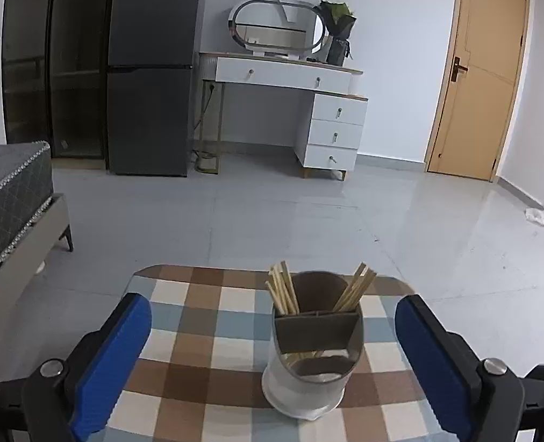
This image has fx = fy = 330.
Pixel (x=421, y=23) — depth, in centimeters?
199.6cm
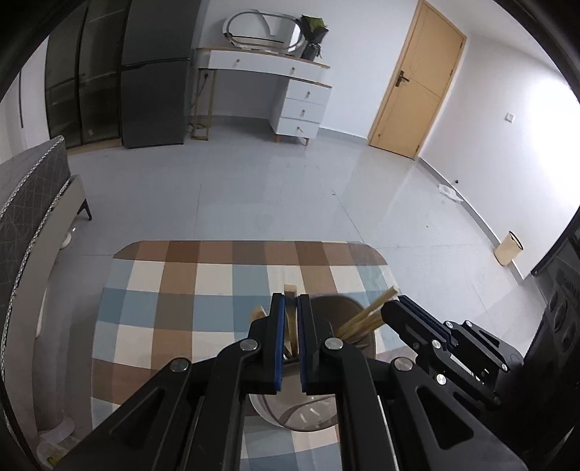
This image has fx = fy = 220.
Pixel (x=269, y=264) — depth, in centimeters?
40.7cm
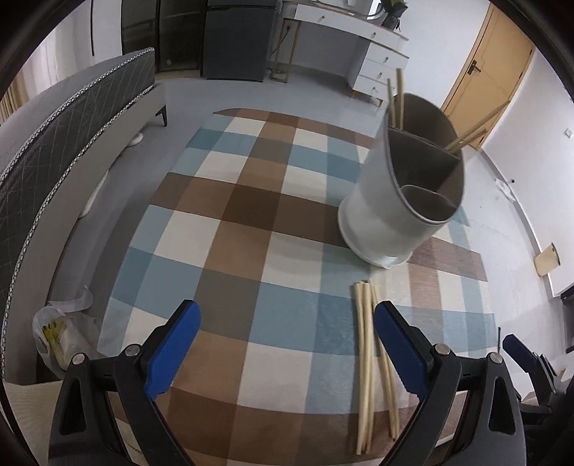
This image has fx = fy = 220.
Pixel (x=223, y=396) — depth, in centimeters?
16.0cm
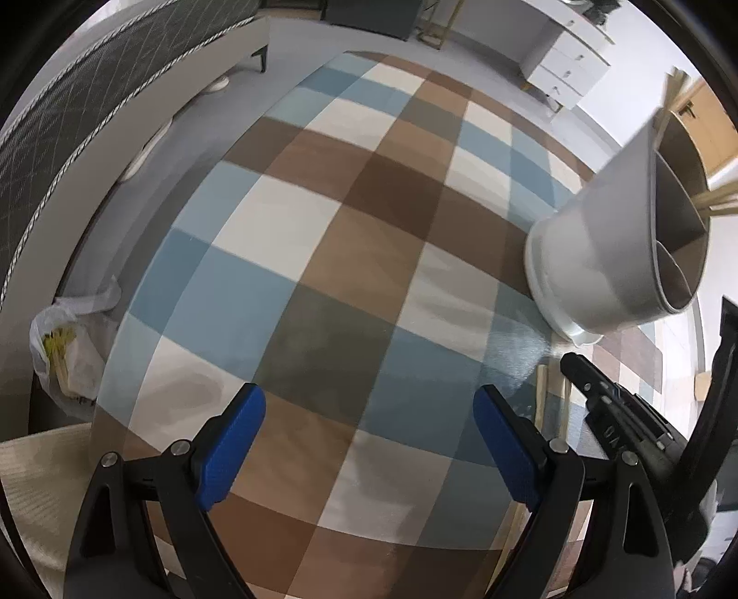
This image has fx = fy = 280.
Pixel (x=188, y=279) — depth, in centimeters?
14.6cm
